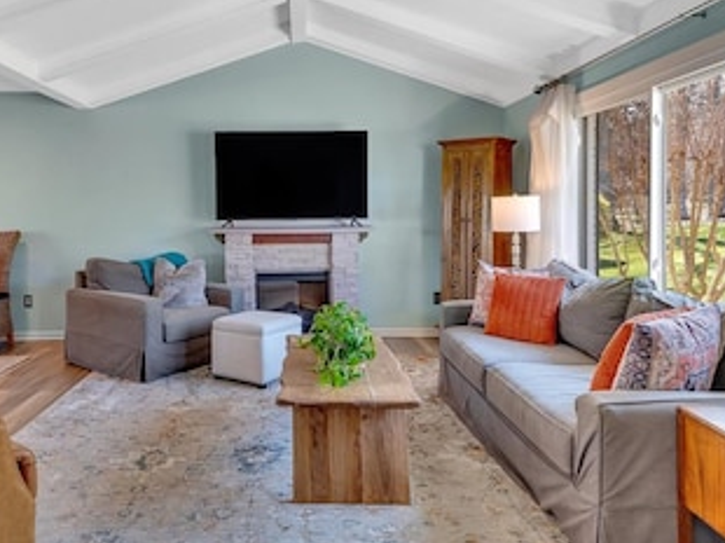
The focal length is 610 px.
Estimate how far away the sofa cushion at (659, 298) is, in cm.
294.9
